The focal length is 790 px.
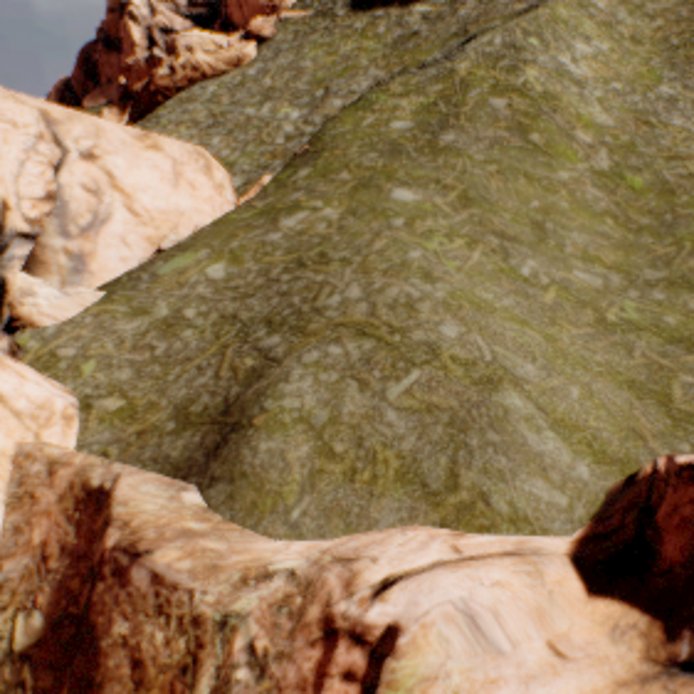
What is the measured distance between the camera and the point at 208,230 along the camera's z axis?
30657 mm

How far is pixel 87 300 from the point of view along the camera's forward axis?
2698 centimetres

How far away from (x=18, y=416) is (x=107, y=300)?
23.9 feet

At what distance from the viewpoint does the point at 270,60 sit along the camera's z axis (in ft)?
210

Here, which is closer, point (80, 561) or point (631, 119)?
point (80, 561)

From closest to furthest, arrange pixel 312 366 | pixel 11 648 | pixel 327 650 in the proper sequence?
pixel 327 650 < pixel 11 648 < pixel 312 366

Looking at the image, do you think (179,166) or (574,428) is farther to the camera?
(179,166)

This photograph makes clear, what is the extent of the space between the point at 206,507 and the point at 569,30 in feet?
120

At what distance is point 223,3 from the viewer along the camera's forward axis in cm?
8135

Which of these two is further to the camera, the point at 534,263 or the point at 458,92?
the point at 458,92

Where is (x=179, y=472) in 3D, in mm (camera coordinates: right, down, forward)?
(-3728, 2891, 19105)

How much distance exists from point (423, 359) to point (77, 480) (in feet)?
27.0

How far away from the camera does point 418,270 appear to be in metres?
23.1

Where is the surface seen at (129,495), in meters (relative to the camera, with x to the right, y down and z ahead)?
(-4.32, 3.03, 17.16)

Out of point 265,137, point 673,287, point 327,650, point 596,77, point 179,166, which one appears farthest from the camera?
point 265,137

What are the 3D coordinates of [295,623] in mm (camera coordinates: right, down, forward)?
(-779, 4605, 13501)

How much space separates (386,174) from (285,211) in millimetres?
4161

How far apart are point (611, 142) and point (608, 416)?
18.6m

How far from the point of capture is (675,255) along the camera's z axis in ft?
83.9

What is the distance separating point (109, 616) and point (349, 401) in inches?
266

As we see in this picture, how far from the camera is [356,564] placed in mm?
14069

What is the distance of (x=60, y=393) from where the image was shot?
2243 centimetres

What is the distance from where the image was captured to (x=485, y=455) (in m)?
16.8
